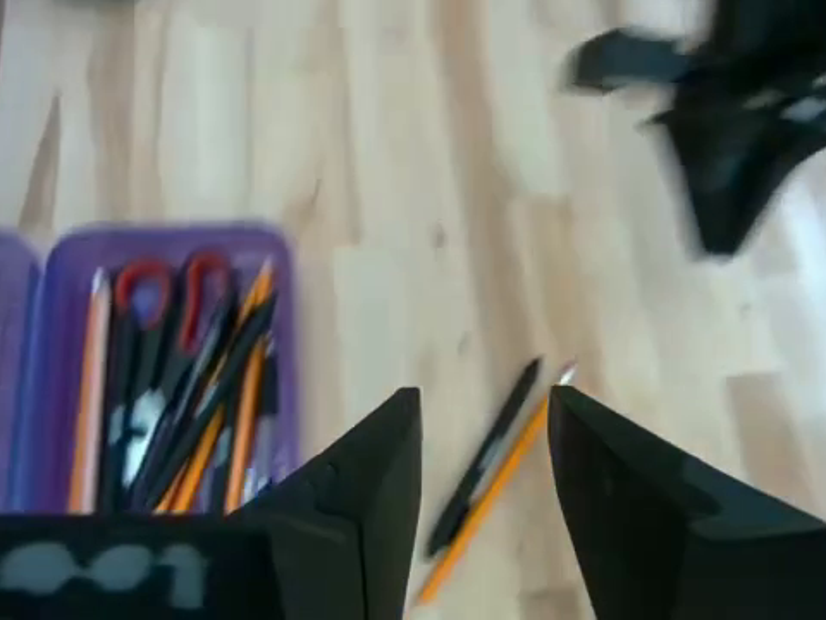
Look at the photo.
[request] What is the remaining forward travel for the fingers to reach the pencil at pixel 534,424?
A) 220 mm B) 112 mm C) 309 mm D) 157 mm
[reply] A) 220 mm
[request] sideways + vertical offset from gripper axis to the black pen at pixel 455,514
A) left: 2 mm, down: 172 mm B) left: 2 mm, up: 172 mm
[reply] A) left: 2 mm, down: 172 mm
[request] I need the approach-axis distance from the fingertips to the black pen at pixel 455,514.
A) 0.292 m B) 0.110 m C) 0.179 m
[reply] C) 0.179 m
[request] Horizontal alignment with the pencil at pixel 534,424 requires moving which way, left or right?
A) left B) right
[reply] B) right
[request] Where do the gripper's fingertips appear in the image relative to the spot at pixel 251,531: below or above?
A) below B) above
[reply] B) above
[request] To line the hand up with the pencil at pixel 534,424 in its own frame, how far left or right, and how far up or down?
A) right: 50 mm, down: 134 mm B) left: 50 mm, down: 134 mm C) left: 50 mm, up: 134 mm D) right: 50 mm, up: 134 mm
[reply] A) right: 50 mm, down: 134 mm
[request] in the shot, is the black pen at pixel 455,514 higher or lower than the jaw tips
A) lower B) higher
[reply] A) lower
